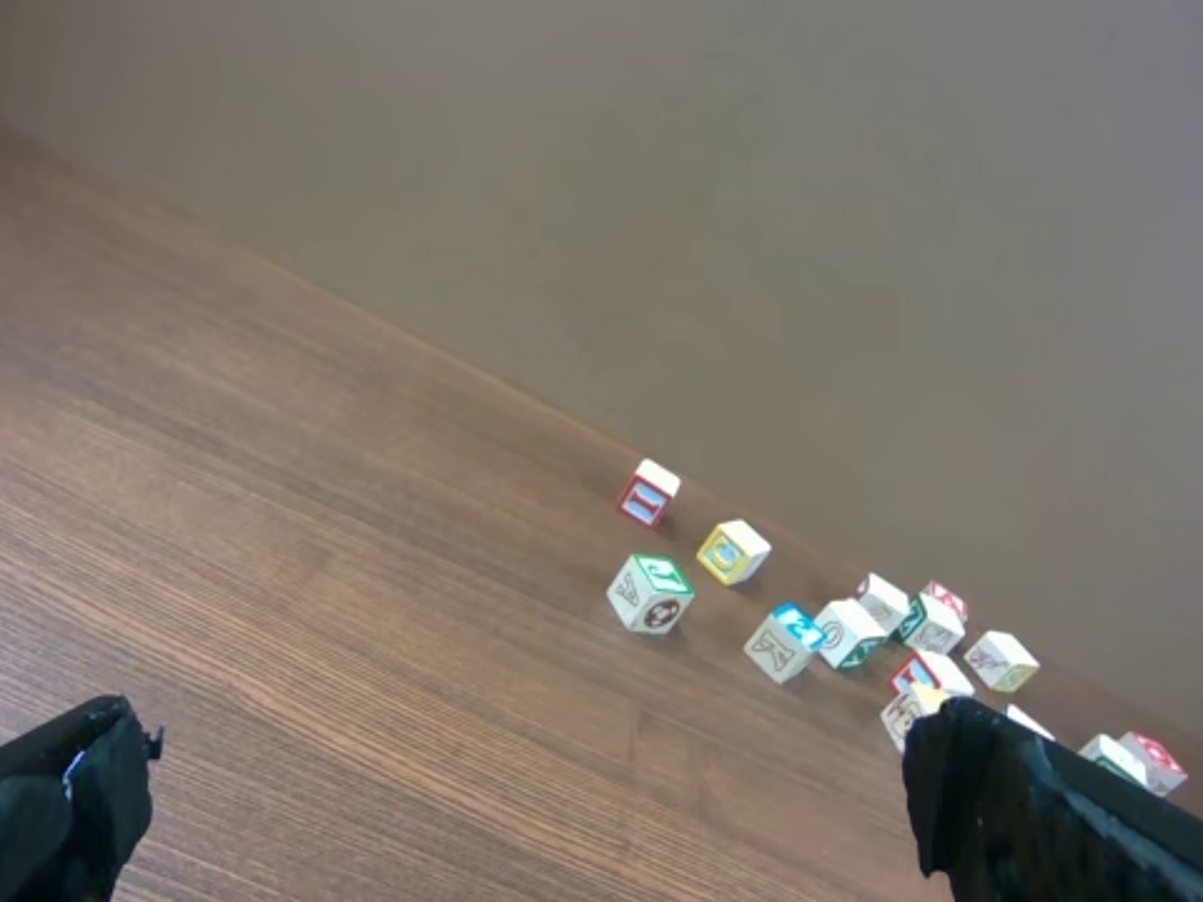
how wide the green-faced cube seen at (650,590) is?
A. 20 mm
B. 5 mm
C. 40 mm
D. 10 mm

C.

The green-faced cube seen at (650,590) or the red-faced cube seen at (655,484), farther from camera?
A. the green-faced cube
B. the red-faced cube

B.

